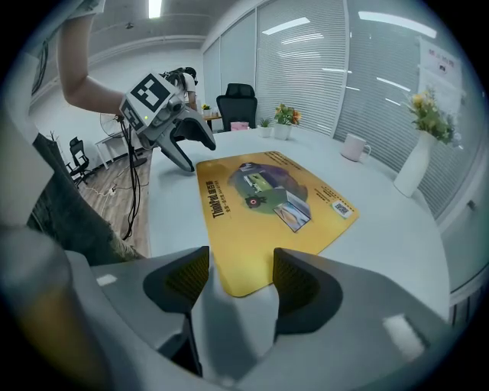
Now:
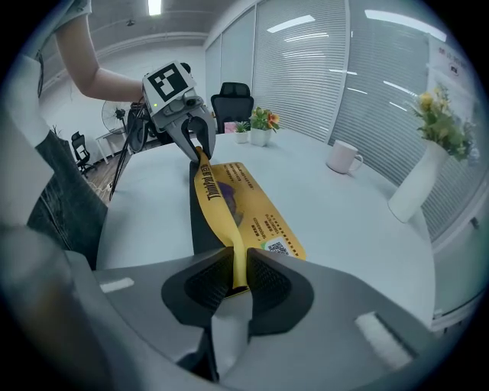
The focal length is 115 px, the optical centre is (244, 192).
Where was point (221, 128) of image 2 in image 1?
[227, 128]
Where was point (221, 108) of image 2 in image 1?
[226, 109]
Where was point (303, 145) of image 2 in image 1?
[316, 139]
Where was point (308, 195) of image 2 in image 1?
[339, 175]
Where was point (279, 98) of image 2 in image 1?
[283, 98]
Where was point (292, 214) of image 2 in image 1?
[336, 186]
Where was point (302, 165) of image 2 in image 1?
[323, 154]
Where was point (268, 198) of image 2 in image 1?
[315, 176]
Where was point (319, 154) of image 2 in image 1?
[332, 147]
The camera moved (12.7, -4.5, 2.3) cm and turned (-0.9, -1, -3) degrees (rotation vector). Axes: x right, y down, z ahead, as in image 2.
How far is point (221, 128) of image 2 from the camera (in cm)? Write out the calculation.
In image 1: (227, 128)
Lens distortion: too large to triangulate
Estimated depth ≈ 125.3 cm
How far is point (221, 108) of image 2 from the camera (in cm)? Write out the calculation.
In image 1: (226, 109)
Lens distortion: too large to triangulate
Estimated depth ≈ 112.4 cm
